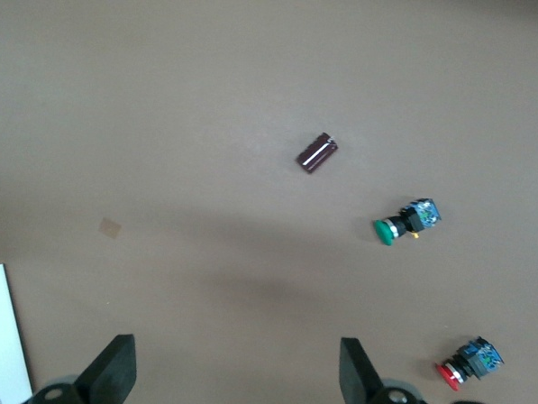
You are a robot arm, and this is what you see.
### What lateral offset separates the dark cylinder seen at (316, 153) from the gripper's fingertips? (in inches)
Around 3.3 in right.

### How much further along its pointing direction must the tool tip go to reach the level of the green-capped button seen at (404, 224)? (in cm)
The green-capped button seen at (404, 224): 30.1 cm.

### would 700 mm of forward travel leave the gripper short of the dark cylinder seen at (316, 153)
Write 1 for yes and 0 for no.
0

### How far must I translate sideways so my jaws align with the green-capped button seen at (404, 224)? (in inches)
It comes to 7.9 in right.

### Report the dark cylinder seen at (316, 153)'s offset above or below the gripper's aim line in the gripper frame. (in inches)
You'd move 4.3 in up.

